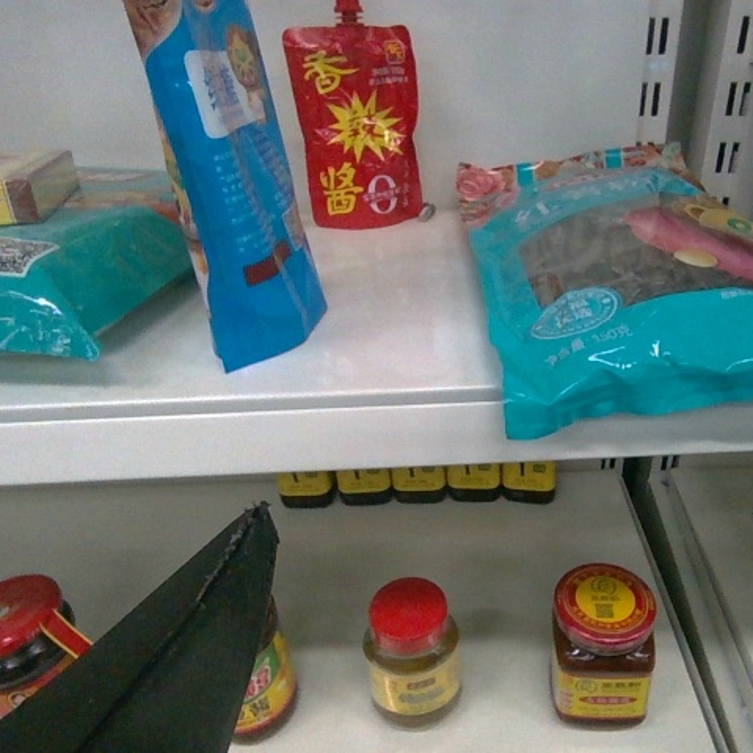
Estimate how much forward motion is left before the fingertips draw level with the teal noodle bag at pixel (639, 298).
The forward distance from the fingertips along the approach axis to the teal noodle bag at pixel (639, 298) is 0.190 metres.
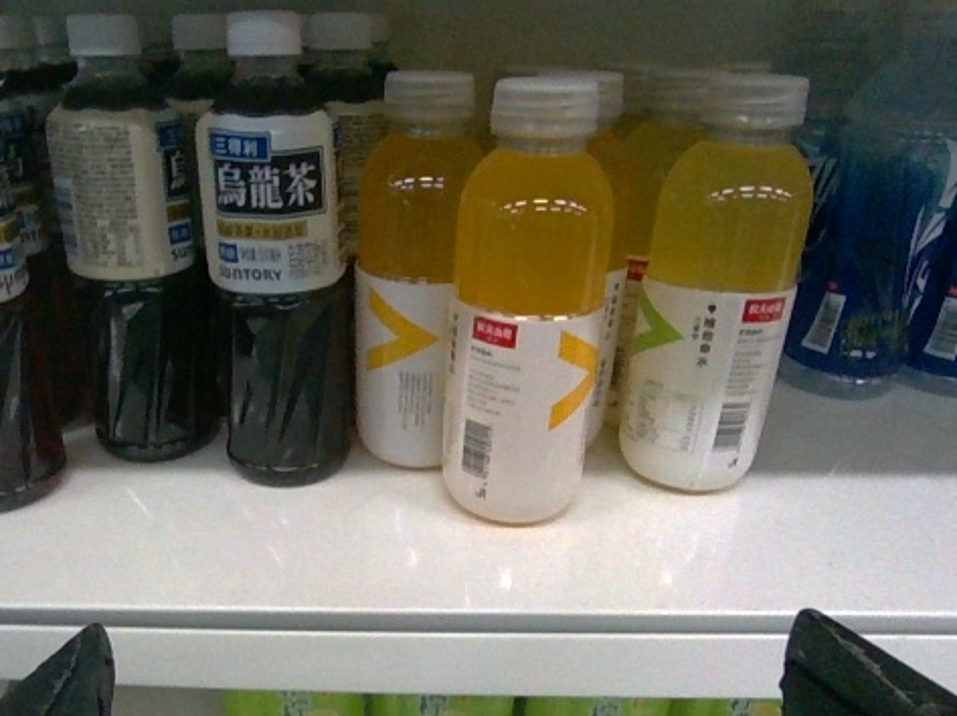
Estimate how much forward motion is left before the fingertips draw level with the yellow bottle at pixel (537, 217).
The forward distance from the fingertips along the approach axis to the yellow bottle at pixel (537, 217) is 0.244 metres.
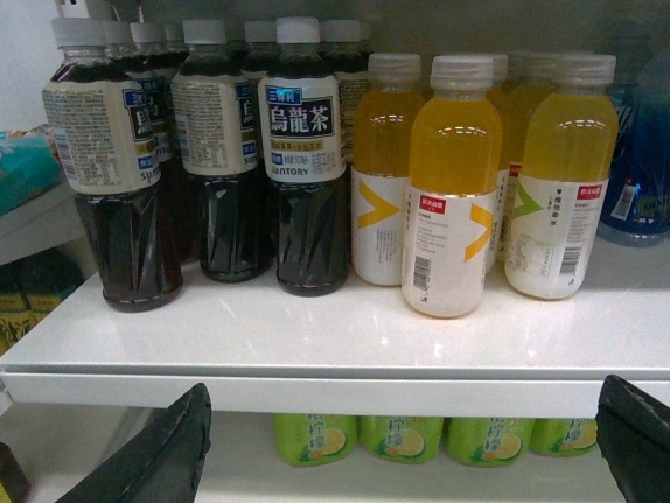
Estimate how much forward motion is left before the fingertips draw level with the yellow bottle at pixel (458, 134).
The forward distance from the fingertips along the approach axis to the yellow bottle at pixel (458, 134) is 0.245 metres.
